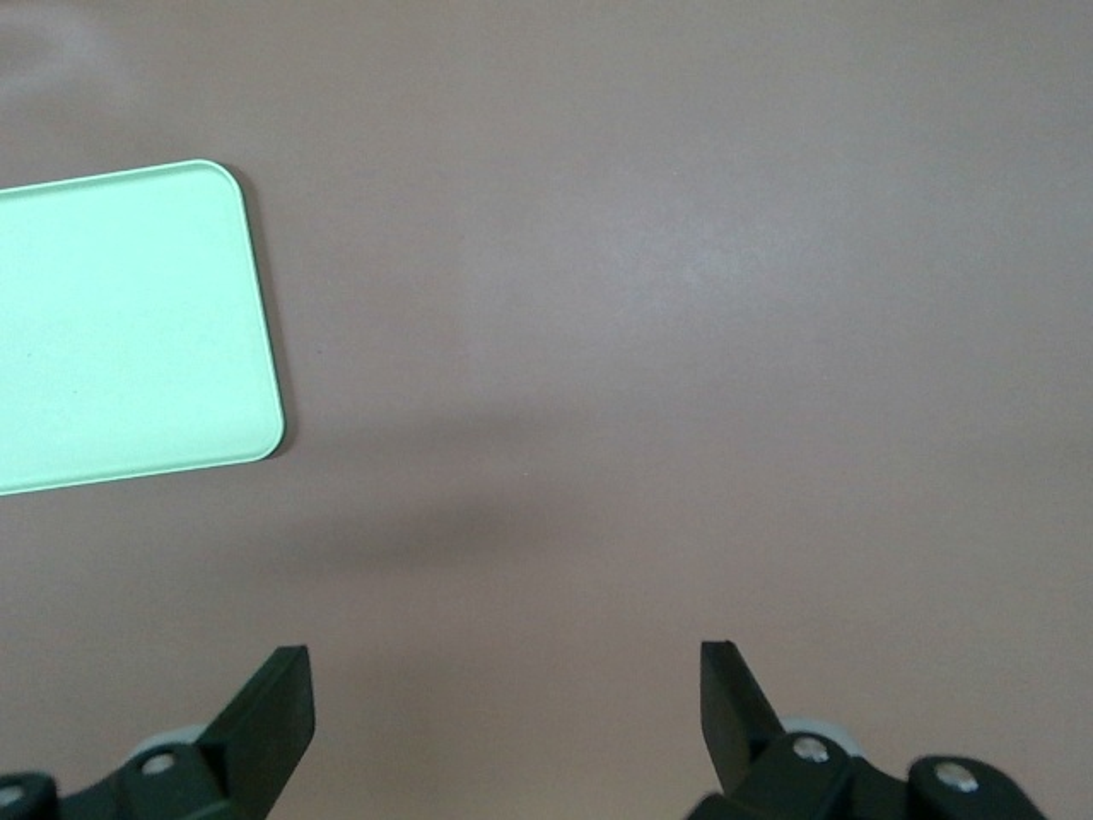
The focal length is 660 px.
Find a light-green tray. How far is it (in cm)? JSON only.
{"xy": [139, 363], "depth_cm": 59.3}
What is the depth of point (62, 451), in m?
0.60
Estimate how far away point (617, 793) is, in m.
0.64
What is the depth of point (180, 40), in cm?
56.2
